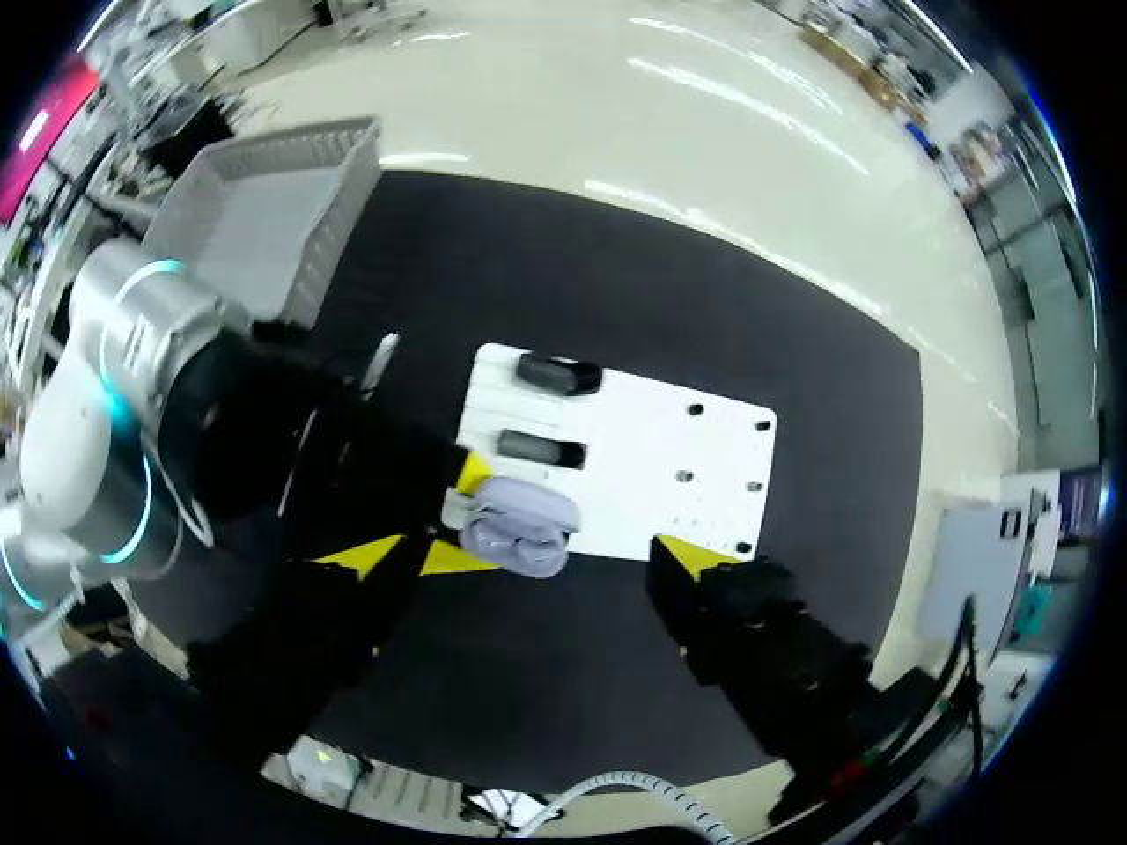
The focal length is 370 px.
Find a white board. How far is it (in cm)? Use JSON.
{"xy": [643, 439], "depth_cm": 31.0}
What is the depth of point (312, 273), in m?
0.274
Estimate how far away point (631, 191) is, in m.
0.348
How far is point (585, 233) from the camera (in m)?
0.338
